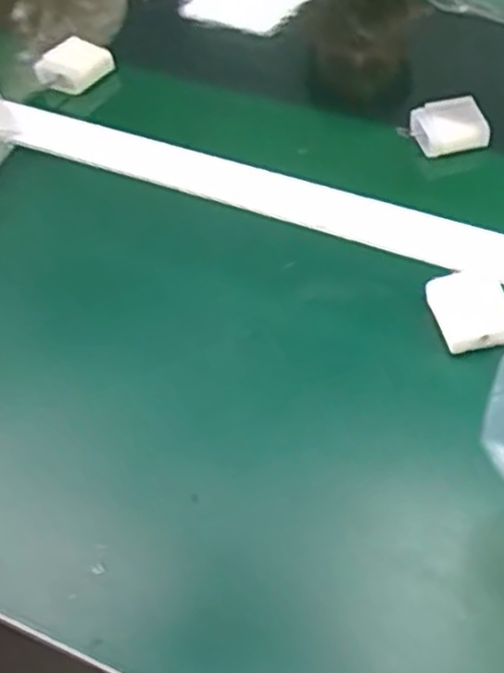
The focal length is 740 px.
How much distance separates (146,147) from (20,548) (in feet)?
1.099

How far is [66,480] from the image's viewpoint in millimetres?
622

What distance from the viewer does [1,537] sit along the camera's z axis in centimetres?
62.4

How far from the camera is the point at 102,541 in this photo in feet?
2.091

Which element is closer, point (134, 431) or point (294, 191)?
point (294, 191)

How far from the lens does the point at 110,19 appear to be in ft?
4.188

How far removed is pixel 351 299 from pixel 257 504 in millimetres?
225

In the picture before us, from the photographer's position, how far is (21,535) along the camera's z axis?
0.626m

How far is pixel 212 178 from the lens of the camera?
56.9 cm

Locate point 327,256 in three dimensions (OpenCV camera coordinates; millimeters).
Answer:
(52, -48, 487)

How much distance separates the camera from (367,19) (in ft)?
3.092

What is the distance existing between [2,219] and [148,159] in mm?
112

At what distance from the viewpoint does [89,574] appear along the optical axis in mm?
637

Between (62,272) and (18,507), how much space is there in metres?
0.196

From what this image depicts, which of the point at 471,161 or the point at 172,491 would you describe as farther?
the point at 172,491

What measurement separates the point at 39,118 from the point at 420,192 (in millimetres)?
303

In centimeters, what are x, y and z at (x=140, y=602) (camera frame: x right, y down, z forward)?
(-9.4, 23.3, 63.9)

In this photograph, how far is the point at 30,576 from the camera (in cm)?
63.2

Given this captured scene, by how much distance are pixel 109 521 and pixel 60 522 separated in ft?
0.126

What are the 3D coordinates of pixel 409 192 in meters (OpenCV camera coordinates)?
(0.123, -0.106, 0.572)
